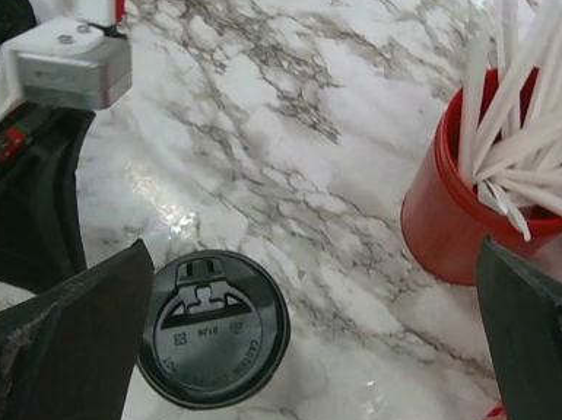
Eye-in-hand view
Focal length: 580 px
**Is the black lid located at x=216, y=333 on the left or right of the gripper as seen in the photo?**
left

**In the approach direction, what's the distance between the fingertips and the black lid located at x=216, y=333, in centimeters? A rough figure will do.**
around 6 cm

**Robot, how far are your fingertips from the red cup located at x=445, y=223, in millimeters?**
around 235 mm

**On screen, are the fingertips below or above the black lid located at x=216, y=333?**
above

